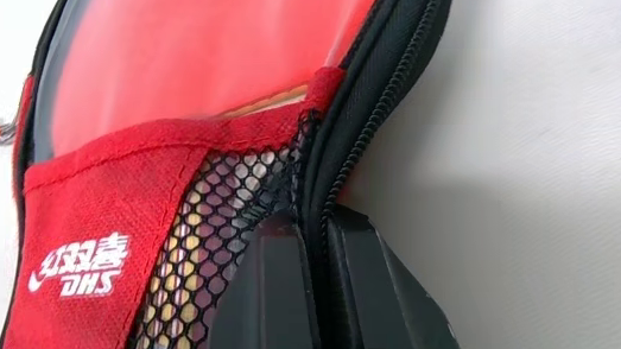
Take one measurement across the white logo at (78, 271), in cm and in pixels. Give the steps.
Physical size ≈ 1.4 cm
Edge pixels: (77, 242), (79, 295)
Size in pixels = sqrt((79 - 77)^2 + (295 - 242)^2) = 53 px
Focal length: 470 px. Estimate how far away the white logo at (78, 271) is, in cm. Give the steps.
Depth = focal length * physical size / size in pixels = 470 * 1.4 / 53 = 12.4 cm
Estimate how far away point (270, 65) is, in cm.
12.4
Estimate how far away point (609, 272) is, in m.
0.09
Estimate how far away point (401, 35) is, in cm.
8.7
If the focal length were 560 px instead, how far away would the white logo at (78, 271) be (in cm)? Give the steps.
Depth = focal length * physical size / size in pixels = 560 * 1.4 / 53 = 14.8 cm
